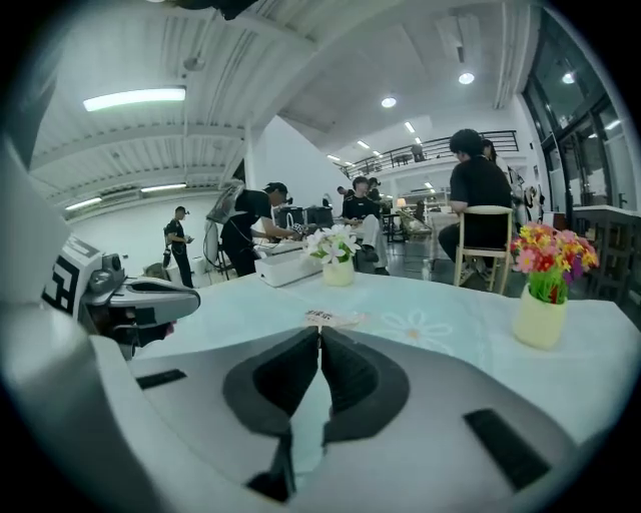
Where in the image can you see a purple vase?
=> Not in view.
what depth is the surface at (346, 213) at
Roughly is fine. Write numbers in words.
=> Two thousand one hundred forty-five millimetres.
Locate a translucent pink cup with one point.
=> No translucent pink cup in view.
